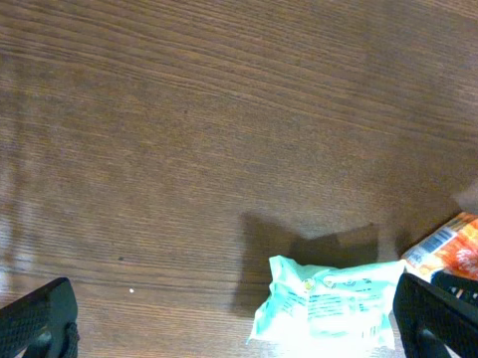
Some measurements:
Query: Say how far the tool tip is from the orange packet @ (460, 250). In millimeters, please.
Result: 271
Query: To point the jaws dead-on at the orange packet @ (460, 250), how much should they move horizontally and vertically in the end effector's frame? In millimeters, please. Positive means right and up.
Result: [196, -106]
